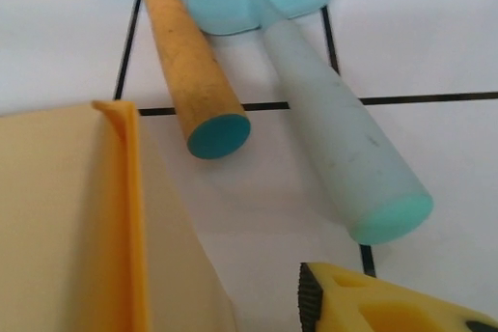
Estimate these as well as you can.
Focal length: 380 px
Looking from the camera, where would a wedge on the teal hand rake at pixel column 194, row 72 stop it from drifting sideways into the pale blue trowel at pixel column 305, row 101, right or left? right
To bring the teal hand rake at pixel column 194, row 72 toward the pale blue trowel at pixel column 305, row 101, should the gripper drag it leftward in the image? no
